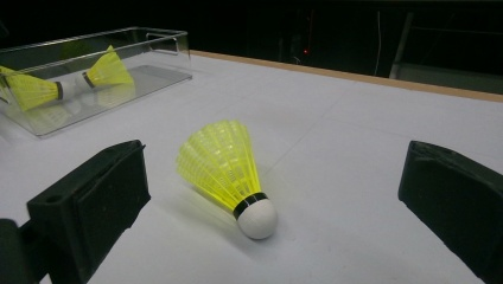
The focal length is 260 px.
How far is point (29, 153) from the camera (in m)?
0.27
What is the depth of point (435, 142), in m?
0.27
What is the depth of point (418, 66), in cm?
104.6
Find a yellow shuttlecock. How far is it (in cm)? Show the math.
Position in the image: (36, 91)
Endpoints: (30, 108), (37, 78)
Size in the image = sqrt((37 - 30)**2 + (108 - 78)**2) = 31 px
Actual size ~ 3.4 cm
Depth = focal length * actual size / size in the image = 260 * 3.4 / 31 = 28.5 cm
